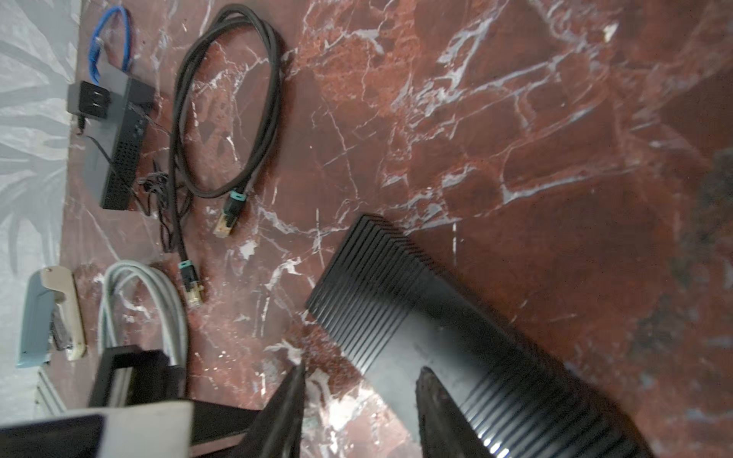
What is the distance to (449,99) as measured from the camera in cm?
14.4

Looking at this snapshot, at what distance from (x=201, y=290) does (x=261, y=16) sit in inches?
9.61

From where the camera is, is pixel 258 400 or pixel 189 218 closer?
pixel 258 400

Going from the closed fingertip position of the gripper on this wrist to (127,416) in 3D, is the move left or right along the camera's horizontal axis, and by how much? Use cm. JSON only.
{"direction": "left", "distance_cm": 5.9}

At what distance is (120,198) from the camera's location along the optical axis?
34.2 centimetres

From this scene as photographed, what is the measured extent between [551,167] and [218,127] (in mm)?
271

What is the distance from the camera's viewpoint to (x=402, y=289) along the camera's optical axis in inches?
4.98

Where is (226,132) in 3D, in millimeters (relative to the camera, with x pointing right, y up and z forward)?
(-124, 88, 246)

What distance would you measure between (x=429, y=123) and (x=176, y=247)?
259 mm

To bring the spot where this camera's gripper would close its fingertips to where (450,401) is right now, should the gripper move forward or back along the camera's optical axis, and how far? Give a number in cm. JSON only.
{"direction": "back", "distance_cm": 2.1}

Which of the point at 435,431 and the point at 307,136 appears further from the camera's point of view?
the point at 307,136

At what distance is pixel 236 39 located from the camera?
24.3 cm

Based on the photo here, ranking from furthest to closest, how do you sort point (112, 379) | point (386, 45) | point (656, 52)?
point (386, 45) → point (112, 379) → point (656, 52)

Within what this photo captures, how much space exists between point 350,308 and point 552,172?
117 millimetres

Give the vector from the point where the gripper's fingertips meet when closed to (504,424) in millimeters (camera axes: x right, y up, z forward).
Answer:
(60, -22, 9)

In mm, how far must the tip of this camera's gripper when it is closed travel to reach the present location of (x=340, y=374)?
90

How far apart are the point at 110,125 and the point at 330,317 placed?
38.3 cm

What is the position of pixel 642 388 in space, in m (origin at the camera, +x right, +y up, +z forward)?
(0.115, -0.059, 0.103)

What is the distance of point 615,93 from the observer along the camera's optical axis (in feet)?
0.361

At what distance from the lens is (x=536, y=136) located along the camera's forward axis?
12.4 centimetres

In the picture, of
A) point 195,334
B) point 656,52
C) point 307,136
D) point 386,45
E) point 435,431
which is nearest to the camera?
point 435,431

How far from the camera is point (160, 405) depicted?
7.5 cm

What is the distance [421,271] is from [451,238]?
0.031m

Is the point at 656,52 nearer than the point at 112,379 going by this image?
Yes

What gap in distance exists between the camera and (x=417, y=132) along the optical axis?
153mm

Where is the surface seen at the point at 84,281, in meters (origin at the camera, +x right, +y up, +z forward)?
(-0.452, -0.078, 0.427)

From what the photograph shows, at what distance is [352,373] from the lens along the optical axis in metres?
0.170
